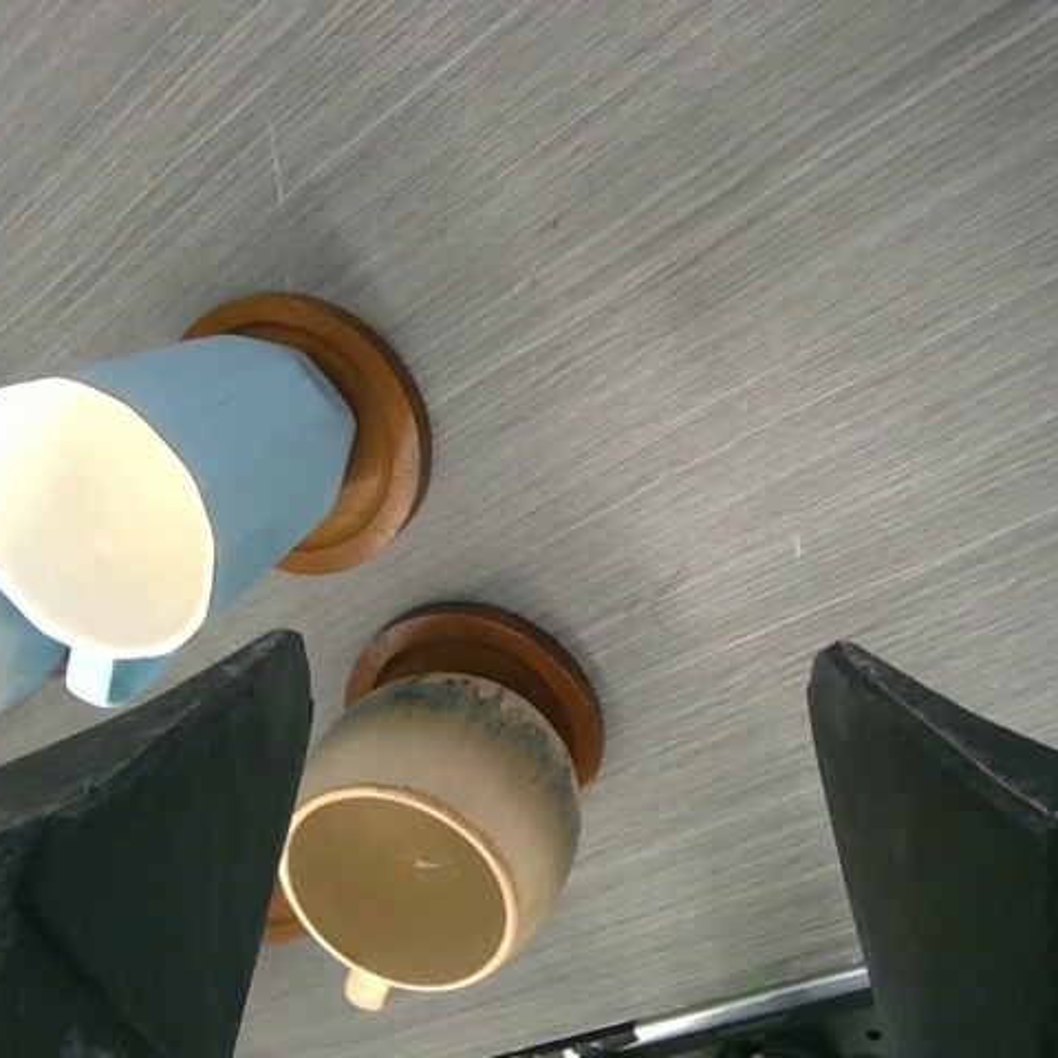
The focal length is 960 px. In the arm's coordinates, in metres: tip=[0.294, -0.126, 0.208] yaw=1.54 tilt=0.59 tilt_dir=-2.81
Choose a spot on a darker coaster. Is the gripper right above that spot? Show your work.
Darker coaster: pixel (455, 638)
Going straight down, the gripper lands at: (700, 414)
Error right in the picture ~ -0.092 m
Error up in the picture ~ -0.092 m
Picture right, in the arm's axes = (cos(yaw), sin(yaw)) = (cos(1.54), sin(1.54)) = (0.031, 1.000)
Picture up, in the arm's axes = (-sin(yaw), cos(yaw)) = (-1.000, 0.031)
Move = error right * picture right + error up * picture up = -0.092 * (0.031, 1.000) + (-0.092) * (-1.000, 0.031) = (0.089, -0.095) m
Goal = tip + move = (0.294, -0.126) + (0.089, -0.095) = (0.383, -0.221) m
Length of the move = sqrt(0.089**2 + (-0.095)**2) = 0.130 m
Lined up (within 0.02 m)? 0.130 >= 0.02, so no
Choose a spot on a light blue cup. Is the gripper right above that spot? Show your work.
Light blue cup: pixel (150, 463)
Going straight down, the gripper lands at: (700, 414)
Error right in the picture ~ -0.130 m
Error up in the picture ~ 0.004 m
Picture right, in the arm's axes = (cos(yaw), sin(yaw)) = (cos(1.54), sin(1.54)) = (0.031, 1.000)
Picture up, in the arm's axes = (-sin(yaw), cos(yaw)) = (-1.000, 0.031)
Move = error right * picture right + error up * picture up = -0.130 * (0.031, 1.000) + 0.004 * (-1.000, 0.031) = (-0.008, -0.130) m
Goal = tip + move = (0.294, -0.126) + (-0.008, -0.130) = (0.286, -0.256) m
Length of the move = sqrt((-0.008)**2 + (-0.130)**2) = 0.130 m
Lined up (within 0.02 m)? 0.130 >= 0.02, so no
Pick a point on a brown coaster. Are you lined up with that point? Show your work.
Brown coaster: pixel (294, 320)
Going straight down, the gripper lands at: (700, 414)
Error right in the picture ~ -0.146 m
Error up in the picture ~ 0.031 m
Picture right, in the arm's axes = (cos(yaw), sin(yaw)) = (cos(1.54), sin(1.54)) = (0.031, 1.000)
Picture up, in the arm's axes = (-sin(yaw), cos(yaw)) = (-1.000, 0.031)
Move = error right * picture right + error up * picture up = -0.146 * (0.031, 1.000) + 0.031 * (-1.000, 0.031) = (-0.036, -0.145) m
Goal = tip + move = (0.294, -0.126) + (-0.036, -0.145) = (0.258, -0.271) m
Length of the move = sqrt((-0.036)**2 + (-0.145)**2) = 0.149 m
Lined up (within 0.02 m)? 0.149 >= 0.02, so no
